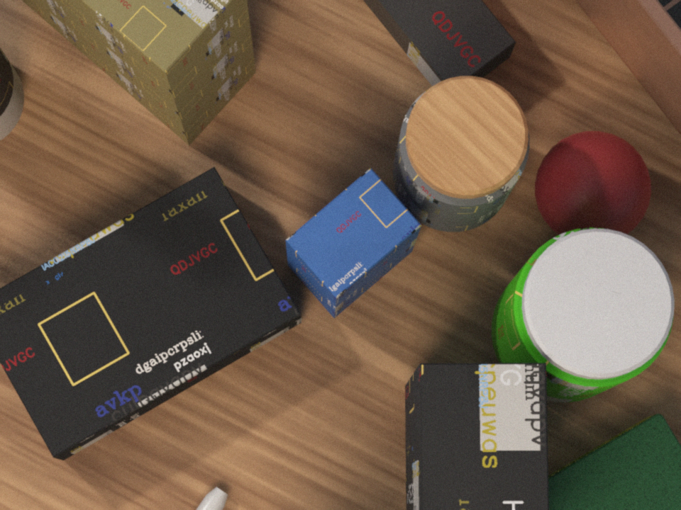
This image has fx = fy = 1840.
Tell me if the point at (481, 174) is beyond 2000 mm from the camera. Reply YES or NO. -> NO
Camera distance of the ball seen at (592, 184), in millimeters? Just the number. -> 1034
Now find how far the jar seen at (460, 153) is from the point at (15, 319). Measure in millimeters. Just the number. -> 269
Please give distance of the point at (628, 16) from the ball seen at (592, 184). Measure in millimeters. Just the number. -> 106
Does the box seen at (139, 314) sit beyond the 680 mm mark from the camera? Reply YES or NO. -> YES
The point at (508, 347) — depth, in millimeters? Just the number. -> 1017
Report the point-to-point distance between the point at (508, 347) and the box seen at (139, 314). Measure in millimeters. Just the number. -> 208
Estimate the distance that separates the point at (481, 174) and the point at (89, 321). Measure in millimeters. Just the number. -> 238
